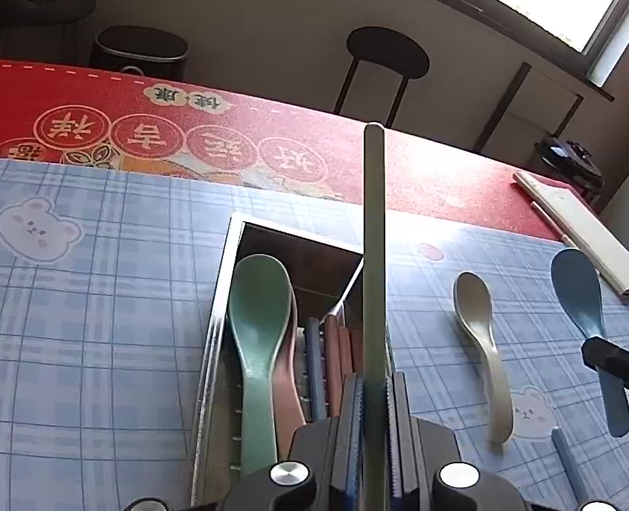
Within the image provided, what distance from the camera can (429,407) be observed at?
0.267 meters

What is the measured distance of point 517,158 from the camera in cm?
165.8

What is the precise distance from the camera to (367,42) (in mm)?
1159

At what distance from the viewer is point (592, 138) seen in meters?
1.679

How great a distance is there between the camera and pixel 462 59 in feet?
4.355

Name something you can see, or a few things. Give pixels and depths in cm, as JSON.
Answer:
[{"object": "metal tray", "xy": [219, 309], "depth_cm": 21.8}, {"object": "blue checked cloth", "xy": [1, 368], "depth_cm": 18.7}, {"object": "pale green chopstick", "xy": [375, 235], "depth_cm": 11.6}, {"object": "stool", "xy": [387, 47], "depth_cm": 116.7}, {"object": "beige spoon", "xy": [479, 337], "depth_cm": 31.4}, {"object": "green spoon", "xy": [264, 315], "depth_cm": 25.3}]

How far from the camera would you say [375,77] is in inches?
49.88

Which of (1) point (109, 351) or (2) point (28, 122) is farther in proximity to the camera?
(2) point (28, 122)

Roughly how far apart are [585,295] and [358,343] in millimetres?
172

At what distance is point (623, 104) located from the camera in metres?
1.580

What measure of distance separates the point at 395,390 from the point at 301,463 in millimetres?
35

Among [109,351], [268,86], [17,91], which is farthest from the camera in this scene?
[268,86]

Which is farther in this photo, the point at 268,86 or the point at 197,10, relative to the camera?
the point at 268,86

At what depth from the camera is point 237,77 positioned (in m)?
1.195

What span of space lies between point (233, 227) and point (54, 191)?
0.478ft

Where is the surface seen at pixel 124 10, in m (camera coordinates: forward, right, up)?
(0.978, -0.501, 0.616)

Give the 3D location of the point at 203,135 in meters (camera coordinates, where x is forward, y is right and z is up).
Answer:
(0.425, -0.108, 0.115)

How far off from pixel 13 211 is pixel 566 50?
1883 mm
